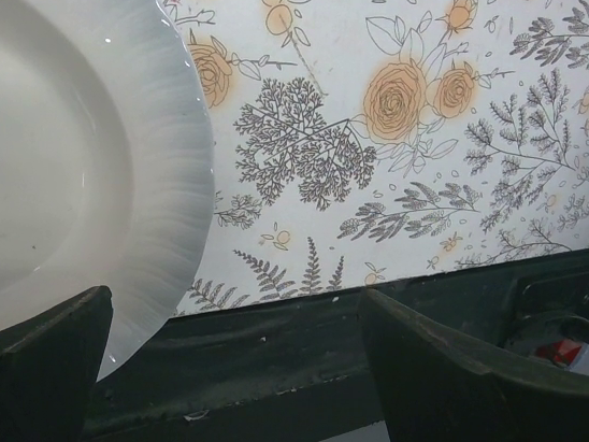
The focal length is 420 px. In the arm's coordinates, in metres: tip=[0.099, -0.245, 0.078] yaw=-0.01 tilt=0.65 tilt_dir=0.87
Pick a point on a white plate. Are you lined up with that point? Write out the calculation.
White plate: at (58, 137)
Going straight down, the gripper lands at: (178, 241)
Error right in the picture: about -0.047 m
Error up in the picture: about 0.053 m
Picture right, in the arm's axes = (cos(yaw), sin(yaw)) = (cos(-0.01), sin(-0.01)) = (1.000, -0.010)
Picture up, in the arm's axes = (-sin(yaw), cos(yaw)) = (0.010, 1.000)
Move = error right * picture right + error up * picture up = -0.047 * (1.000, -0.010) + 0.053 * (0.010, 1.000) = (-0.046, 0.053) m
New position = tip + move = (0.099, -0.245) + (-0.046, 0.053) = (0.053, -0.192) m
Length of the move = sqrt((-0.046)^2 + 0.053^2) = 0.070 m
Lined up (within 0.02 m)? 0.070 >= 0.02, so no
